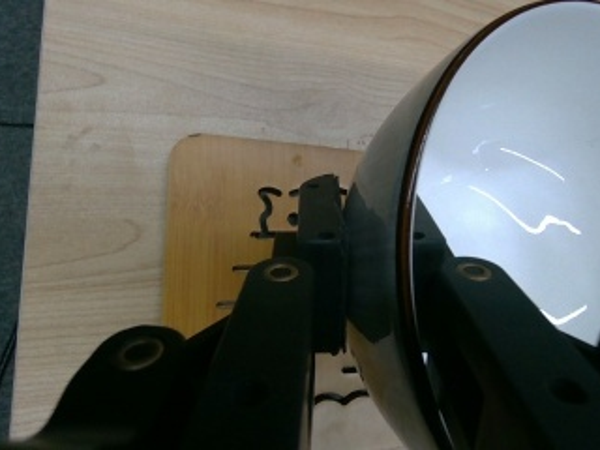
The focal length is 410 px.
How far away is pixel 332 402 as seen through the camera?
0.182 meters

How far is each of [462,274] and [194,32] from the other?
16.8 cm

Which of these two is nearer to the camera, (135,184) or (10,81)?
(135,184)

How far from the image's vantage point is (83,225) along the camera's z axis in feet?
0.550

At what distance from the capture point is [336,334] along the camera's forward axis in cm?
8.3

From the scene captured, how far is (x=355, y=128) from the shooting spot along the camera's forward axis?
8.06 inches

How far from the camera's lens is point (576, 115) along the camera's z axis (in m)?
0.145

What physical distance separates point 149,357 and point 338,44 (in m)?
0.189

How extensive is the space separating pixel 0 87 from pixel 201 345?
91.1 cm

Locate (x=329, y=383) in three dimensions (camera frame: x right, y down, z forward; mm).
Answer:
(13, 72, 183)

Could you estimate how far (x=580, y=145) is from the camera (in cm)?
15.4

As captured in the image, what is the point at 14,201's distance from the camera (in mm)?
753

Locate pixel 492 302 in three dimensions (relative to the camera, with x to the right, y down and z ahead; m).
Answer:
(0.033, 0.013, 0.067)

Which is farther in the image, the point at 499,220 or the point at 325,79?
the point at 325,79

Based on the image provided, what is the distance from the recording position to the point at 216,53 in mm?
190

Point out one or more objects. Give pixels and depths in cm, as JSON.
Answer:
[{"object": "bowl", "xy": [567, 188], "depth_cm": 16.1}, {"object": "board", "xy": [212, 216], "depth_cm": 17.8}]

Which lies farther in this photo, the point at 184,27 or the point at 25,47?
the point at 25,47

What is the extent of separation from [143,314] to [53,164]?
2.73 inches
